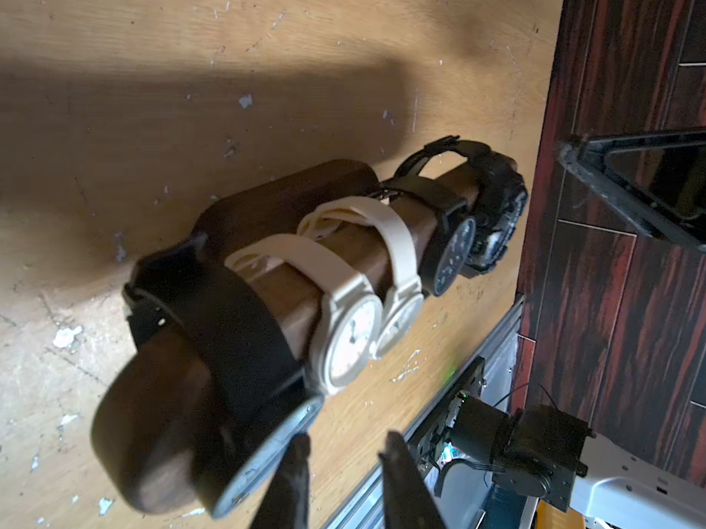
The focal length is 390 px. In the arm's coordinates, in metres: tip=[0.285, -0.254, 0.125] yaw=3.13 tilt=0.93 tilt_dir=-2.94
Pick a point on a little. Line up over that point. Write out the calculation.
Little: pixel (348, 344)
Going straight down, the gripper lands at: (293, 419)
Gap right in the picture ≈ 0.029 m
Gap up in the picture ≈ 0.006 m
Picture right, in the arm's axes = (cos(yaw), sin(yaw)) = (cos(3.13), sin(3.13)) = (-1.000, 0.012)
Picture up, in the arm's axes = (-sin(yaw), cos(yaw)) = (-0.012, -1.000)
Move = gap right · picture right + gap up · picture up = 0.029 · (-1.000, 0.012) + 0.006 · (-0.012, -1.000) = (-0.029, -0.006) m
Goal = tip + move = (0.285, -0.254) + (-0.029, -0.006) = (0.256, -0.260) m
Length of the move = √((-0.029)² + (-0.006)²) = 0.030 m
Lined up before moving (within 0.02 m)? 0.030 ≥ 0.02, so no
